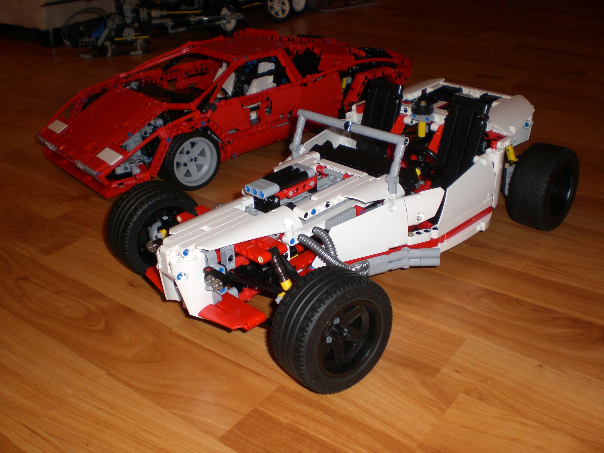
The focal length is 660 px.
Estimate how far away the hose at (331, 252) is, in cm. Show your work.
Endpoints: (298, 236), (368, 275)
Real size ≈ 6.4 cm
Size in the image = sqrt((368 - 298)^2 + (275 - 236)^2) = 80 px
Distance = focal length * real size / size in the image = 660 * 6.4 / 80 = 52.8 cm
